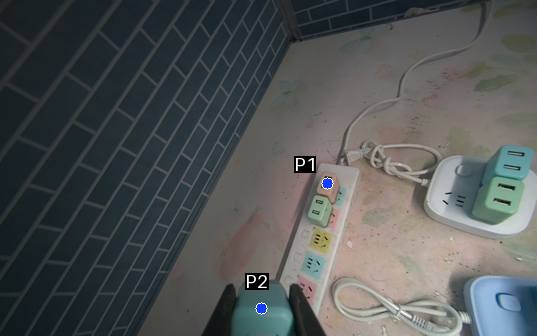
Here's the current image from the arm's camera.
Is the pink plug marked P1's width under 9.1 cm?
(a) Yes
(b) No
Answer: a
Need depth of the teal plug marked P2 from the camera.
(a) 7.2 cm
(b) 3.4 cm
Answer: a
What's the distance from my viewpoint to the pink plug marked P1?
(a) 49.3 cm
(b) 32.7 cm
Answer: b
